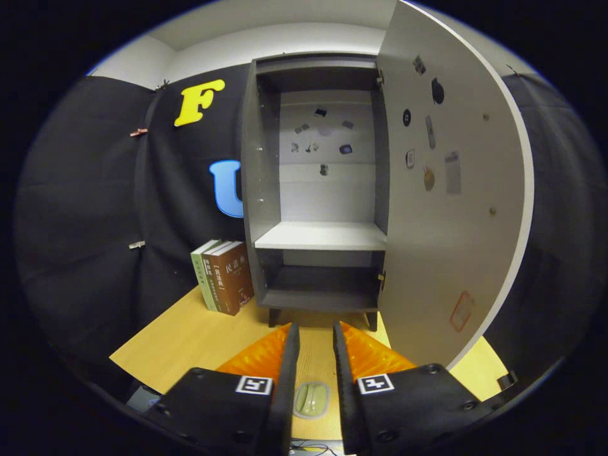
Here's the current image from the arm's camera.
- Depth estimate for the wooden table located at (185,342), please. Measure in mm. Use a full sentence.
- The range from the camera to the wooden table located at (185,342) is 471 millimetres.
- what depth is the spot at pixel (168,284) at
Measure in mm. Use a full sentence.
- The spot at pixel (168,284) appears at a camera distance of 957 millimetres.
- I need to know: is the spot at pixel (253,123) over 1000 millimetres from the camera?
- no
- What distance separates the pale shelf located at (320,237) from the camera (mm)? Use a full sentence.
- From the viewpoint of this photo, the pale shelf located at (320,237) is 562 millimetres away.
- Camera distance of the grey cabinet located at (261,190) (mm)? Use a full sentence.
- The range from the camera to the grey cabinet located at (261,190) is 561 millimetres.
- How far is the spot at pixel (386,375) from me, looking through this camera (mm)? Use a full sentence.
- The spot at pixel (386,375) has a depth from the camera of 61 millimetres.
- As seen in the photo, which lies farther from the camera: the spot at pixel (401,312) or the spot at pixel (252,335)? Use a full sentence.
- Given the spot at pixel (401,312) and the spot at pixel (252,335), the farther one from the lens is the spot at pixel (252,335).
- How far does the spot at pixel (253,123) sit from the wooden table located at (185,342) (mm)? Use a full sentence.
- The spot at pixel (253,123) lies at a distance from the wooden table located at (185,342) of about 749 millimetres.
